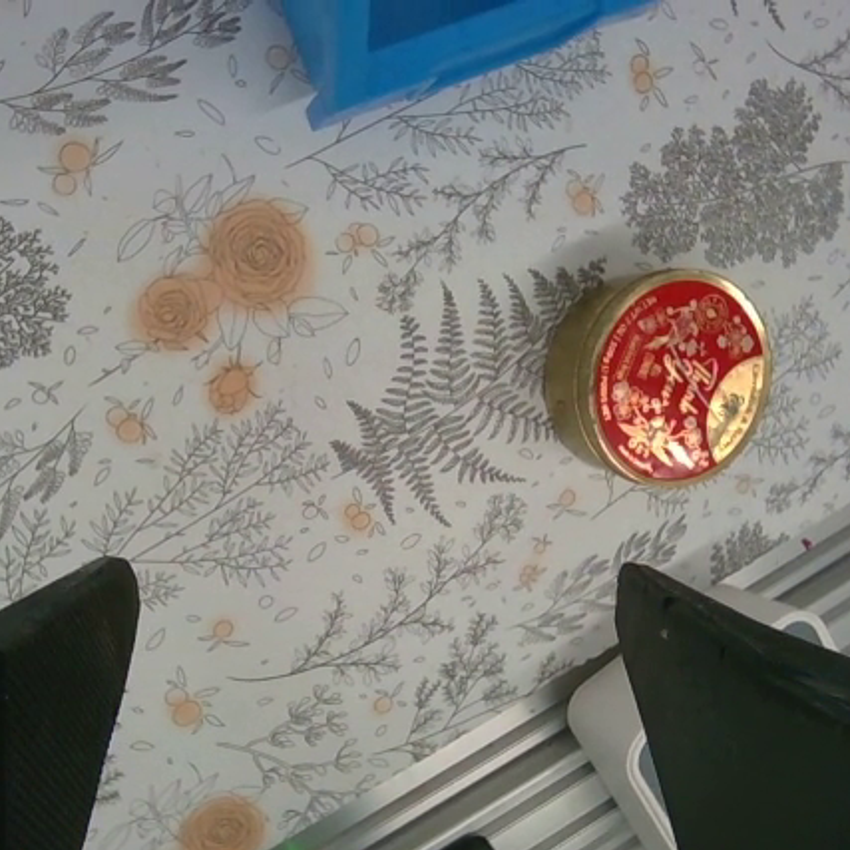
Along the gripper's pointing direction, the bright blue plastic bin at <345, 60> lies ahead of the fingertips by 18.3 centimetres.
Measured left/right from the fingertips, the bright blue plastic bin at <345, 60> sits 1.0 centimetres to the left.
